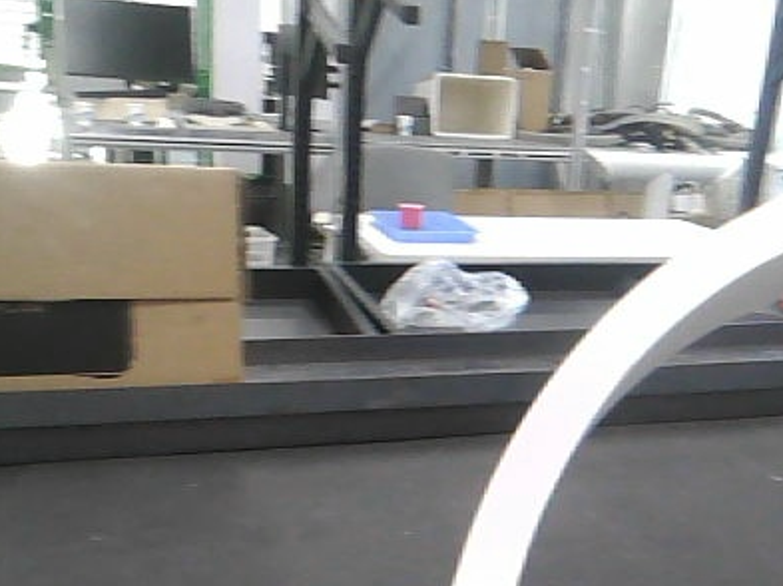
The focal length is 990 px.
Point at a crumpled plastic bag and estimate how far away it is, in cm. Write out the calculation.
Position in the image: (451, 293)
Edge pixels: (385, 295), (528, 295)
Apparent span = 528 − 385 = 143 px
True span ≈ 27.7 cm
Depth = focal length × true span / apparent span = 990 × 27.7 / 143 = 191.8 cm
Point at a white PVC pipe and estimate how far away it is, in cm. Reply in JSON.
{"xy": [630, 343], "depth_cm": 12.2}
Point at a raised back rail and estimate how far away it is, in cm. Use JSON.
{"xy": [431, 393], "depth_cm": 107.8}
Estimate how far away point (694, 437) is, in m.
1.167
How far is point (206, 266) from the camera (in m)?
0.978
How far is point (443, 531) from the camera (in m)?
0.906
